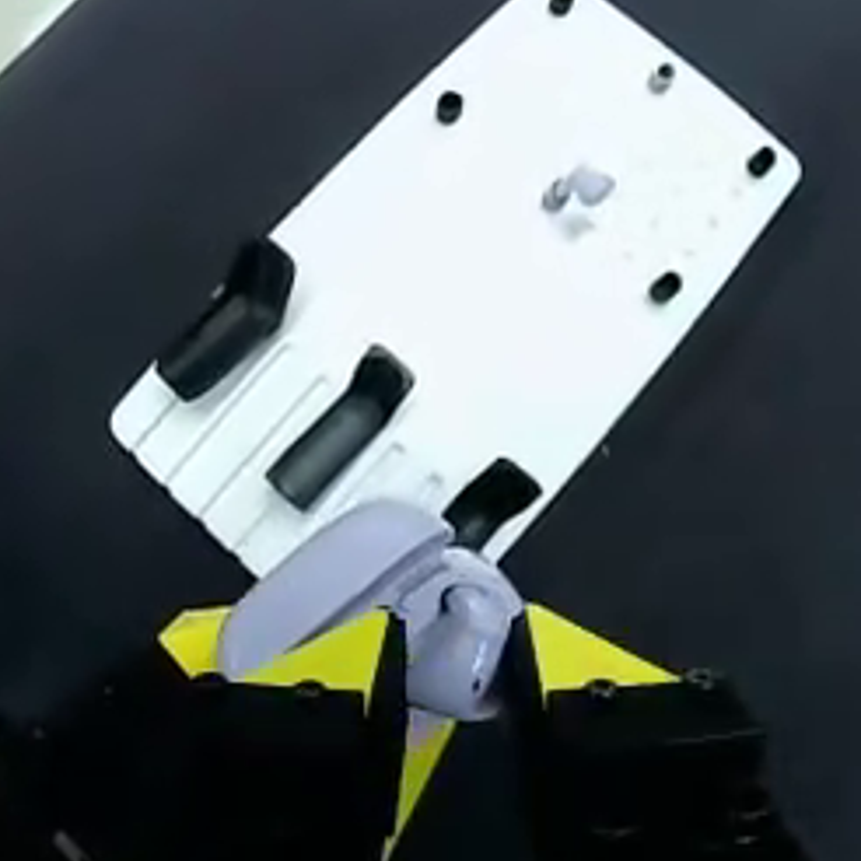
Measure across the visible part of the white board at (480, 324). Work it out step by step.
Actual size ≈ 15.8 cm
Endpoints: (323, 181), (603, 435)
Apparent size = √((603 − 323)² + (435 − 181)²) = 378 px
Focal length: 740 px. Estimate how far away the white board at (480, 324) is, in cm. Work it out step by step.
Depth = focal length × actual size / apparent size = 740 × 15.8 / 378 = 30.9 cm
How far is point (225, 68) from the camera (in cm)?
31.8
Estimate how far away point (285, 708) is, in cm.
9.5
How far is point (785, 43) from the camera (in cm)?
34.1
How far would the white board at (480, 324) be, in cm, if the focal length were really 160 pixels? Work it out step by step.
Depth = focal length × actual size / apparent size = 160 × 15.8 / 378 = 6.7 cm
